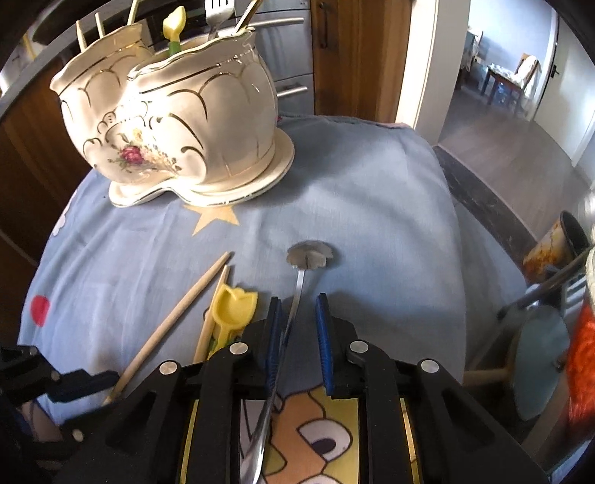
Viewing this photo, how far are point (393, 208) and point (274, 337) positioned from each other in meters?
0.120

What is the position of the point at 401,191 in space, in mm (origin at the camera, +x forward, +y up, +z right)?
(163, 39, 80)

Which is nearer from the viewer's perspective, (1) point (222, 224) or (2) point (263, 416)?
(2) point (263, 416)

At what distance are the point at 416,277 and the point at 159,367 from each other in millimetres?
140

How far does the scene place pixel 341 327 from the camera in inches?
3.73

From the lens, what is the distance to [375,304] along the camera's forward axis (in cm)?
12.4

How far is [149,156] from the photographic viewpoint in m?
0.124

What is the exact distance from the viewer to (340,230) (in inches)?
5.94

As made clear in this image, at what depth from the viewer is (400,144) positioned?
0.188m

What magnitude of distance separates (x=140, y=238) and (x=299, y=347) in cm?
15.1

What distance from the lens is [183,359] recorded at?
0.113m

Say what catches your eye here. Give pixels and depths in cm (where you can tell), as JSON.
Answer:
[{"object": "white floral ceramic holder", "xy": [178, 121], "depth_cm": 9.5}, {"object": "stool", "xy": [538, 352]}, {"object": "blue cartoon cloth", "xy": [375, 193], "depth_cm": 16.4}, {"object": "metal spoon", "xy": [308, 256], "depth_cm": 14.3}, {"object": "bin", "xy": [556, 242]}, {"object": "yellow-green plastic utensil", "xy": [232, 310], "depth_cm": 12.5}]

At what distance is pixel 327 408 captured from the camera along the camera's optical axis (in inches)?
3.78

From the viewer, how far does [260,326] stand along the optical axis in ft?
0.311

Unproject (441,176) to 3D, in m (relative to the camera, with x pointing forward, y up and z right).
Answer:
(0.176, 0.060, 0.130)

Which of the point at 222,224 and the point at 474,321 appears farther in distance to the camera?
the point at 474,321

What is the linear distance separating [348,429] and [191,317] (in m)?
0.111

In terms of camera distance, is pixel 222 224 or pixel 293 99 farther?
pixel 293 99
